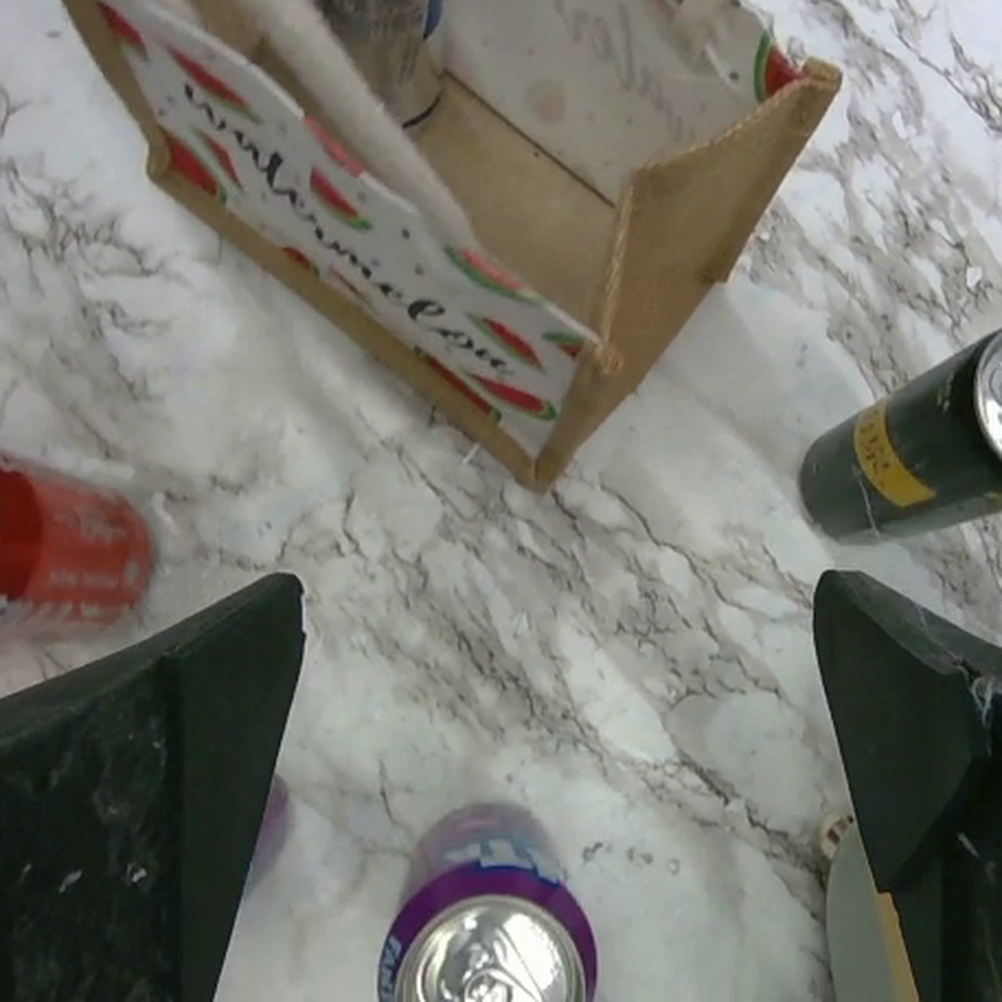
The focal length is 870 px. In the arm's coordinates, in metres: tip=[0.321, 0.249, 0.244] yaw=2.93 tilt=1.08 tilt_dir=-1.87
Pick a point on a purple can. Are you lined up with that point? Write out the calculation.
Purple can: at (490, 924)
Going straight down, the gripper lands at: (492, 622)
Offset right in the image ≈ -0.006 m
Offset up in the image ≈ -0.088 m
Image right, in the arm's axes = (cos(yaw), sin(yaw)) = (cos(2.93), sin(2.93)) = (-0.978, 0.210)
Image up, in the arm's axes = (-sin(yaw), cos(yaw)) = (-0.210, -0.978)
Move = offset right * image right + offset up * image up = -0.006 * (-0.978, 0.210) + (-0.088) * (-0.210, -0.978) = (0.024, 0.085) m
Goal = tip + move = (0.321, 0.249) + (0.024, 0.085) = (0.345, 0.334) m
Distance to move = sqrt(0.024^2 + 0.085^2) = 0.088 m
Lined up (within 0.02 m)? 0.088 >= 0.02, so no
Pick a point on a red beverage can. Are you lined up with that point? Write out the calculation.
Red beverage can: at (7, 547)
Going straight down, the gripper lands at: (492, 622)
Offset right in the image ≈ -0.145 m
Offset up in the image ≈ 0.020 m
Image right, in the arm's axes = (cos(yaw), sin(yaw)) = (cos(2.93), sin(2.93)) = (-0.978, 0.210)
Image up, in the arm's axes = (-sin(yaw), cos(yaw)) = (-0.210, -0.978)
Move = offset right * image right + offset up * image up = -0.145 * (-0.978, 0.210) + 0.020 * (-0.210, -0.978) = (0.138, -0.050) m
Goal = tip + move = (0.321, 0.249) + (0.138, -0.050) = (0.459, 0.199) m
Distance to move = sqrt(0.138^2 + (-0.050)^2) = 0.147 m
Lined up (within 0.02 m)? 0.147 >= 0.02, so no
